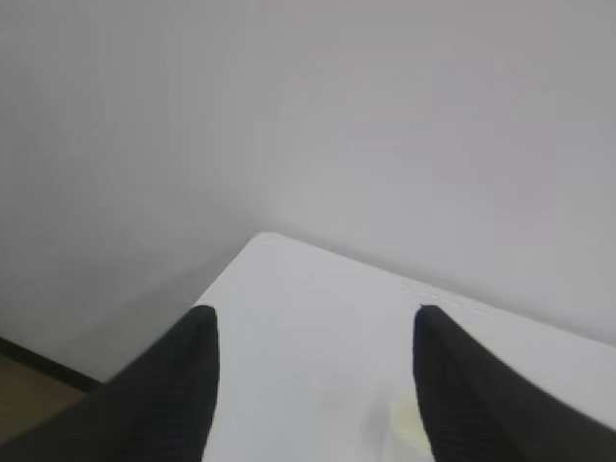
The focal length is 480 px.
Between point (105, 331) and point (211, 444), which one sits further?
point (105, 331)

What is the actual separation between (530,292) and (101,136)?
2.198ft

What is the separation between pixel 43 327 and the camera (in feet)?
3.781

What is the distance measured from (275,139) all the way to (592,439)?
60.4 cm

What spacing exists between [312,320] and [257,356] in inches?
3.70

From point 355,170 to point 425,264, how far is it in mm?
184

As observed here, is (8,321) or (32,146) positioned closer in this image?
(32,146)

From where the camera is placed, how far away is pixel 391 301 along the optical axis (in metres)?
0.685

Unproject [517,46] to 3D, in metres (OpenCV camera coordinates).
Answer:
(0.219, -0.194, 0.500)

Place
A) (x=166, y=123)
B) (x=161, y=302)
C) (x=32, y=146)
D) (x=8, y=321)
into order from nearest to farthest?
(x=166, y=123), (x=32, y=146), (x=161, y=302), (x=8, y=321)

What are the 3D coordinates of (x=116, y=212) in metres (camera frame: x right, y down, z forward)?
(-0.329, -0.032, 0.825)

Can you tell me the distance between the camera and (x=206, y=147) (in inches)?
26.97

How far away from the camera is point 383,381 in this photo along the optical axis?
22.40 inches

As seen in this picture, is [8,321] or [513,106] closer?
[513,106]

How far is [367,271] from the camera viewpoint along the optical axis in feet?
2.391

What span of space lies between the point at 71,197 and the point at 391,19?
62.1 centimetres

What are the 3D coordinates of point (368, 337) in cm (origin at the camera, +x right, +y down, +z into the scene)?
(7.8, 13.6, 62.2)

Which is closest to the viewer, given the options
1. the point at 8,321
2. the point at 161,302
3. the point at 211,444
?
the point at 211,444

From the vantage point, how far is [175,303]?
93.8 cm

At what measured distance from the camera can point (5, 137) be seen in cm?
79.2

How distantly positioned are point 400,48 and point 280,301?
352 millimetres

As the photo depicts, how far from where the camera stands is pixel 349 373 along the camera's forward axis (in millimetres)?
571

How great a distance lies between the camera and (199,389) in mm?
104
